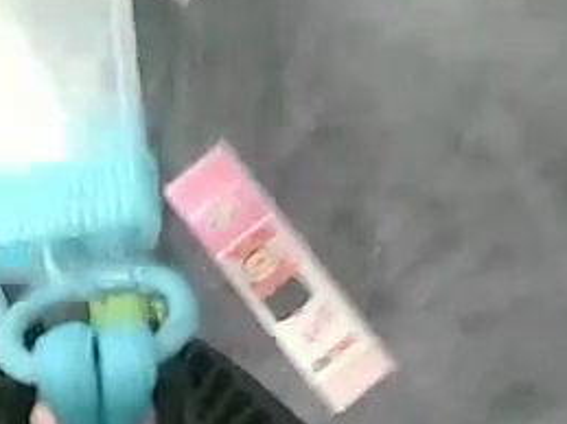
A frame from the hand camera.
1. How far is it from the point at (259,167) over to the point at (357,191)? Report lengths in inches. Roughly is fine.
1 in.
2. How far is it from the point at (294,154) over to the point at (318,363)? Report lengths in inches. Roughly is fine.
2 in.
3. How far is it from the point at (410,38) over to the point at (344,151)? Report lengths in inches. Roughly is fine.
1 in.
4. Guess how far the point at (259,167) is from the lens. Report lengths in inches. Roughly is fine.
8 in.
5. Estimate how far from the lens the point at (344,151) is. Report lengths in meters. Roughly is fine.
0.22 m.
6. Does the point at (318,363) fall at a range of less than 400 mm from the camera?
Yes.
